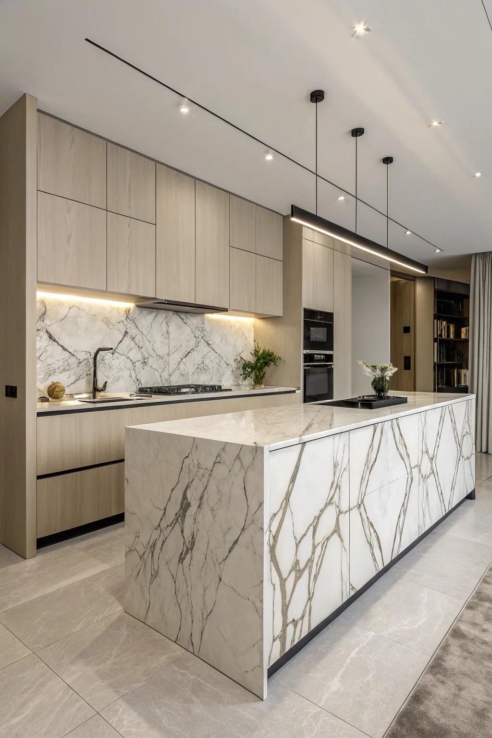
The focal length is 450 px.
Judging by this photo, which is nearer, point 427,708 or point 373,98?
point 427,708

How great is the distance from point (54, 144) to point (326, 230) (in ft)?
5.93

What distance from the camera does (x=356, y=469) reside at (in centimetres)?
216

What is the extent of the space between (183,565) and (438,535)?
2.03 m

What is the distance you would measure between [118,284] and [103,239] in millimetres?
320

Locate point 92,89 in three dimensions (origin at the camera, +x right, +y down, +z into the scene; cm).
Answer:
(-89, -162, 263)

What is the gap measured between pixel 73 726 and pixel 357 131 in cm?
340

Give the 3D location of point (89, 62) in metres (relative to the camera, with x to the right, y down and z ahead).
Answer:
(-0.83, -1.62, 2.40)

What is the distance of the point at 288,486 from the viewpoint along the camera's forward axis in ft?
5.55

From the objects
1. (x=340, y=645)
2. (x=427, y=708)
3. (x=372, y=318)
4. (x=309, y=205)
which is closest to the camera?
(x=427, y=708)

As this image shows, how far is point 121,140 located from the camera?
3211 mm

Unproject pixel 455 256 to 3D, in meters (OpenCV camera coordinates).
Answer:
(3.00, -1.61, 6.53)

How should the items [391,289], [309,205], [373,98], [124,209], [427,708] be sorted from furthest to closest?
[391,289] > [309,205] > [124,209] > [373,98] > [427,708]

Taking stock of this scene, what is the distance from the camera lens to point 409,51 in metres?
2.30

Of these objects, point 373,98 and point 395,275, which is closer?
point 373,98

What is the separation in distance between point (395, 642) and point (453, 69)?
9.35ft

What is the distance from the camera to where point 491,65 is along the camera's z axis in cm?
241

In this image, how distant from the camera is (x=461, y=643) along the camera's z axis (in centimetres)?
189

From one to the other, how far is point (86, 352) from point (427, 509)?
8.86 feet

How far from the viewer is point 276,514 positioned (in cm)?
163

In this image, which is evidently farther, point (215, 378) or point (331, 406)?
point (215, 378)

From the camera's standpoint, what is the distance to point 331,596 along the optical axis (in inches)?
77.4

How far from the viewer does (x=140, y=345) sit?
3.93 m
